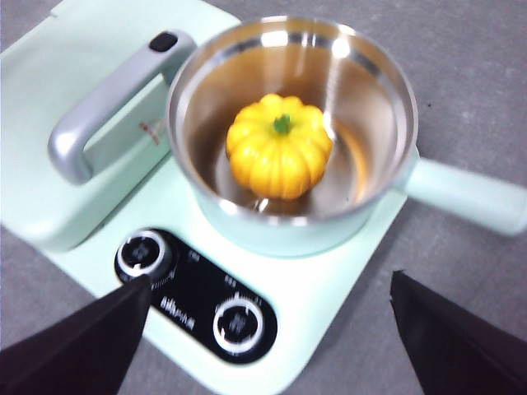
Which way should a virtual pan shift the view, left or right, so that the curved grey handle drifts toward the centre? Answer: Left.
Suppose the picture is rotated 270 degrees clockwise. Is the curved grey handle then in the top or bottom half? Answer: Bottom.
